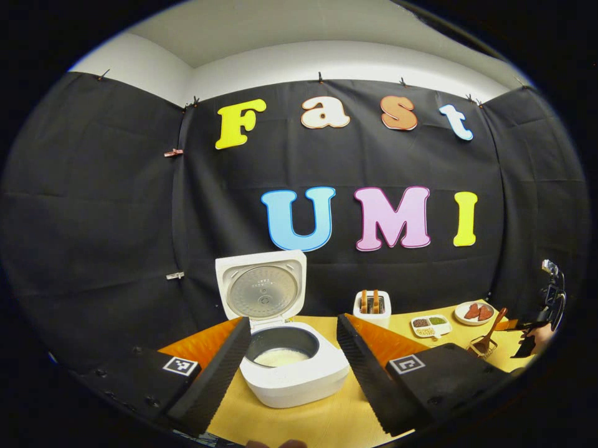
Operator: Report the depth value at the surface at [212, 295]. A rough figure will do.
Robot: It's 94 centimeters away.
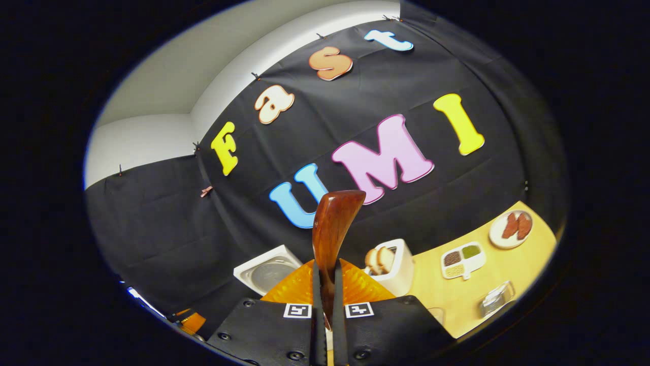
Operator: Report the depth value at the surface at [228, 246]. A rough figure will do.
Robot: It's 97 centimeters away.
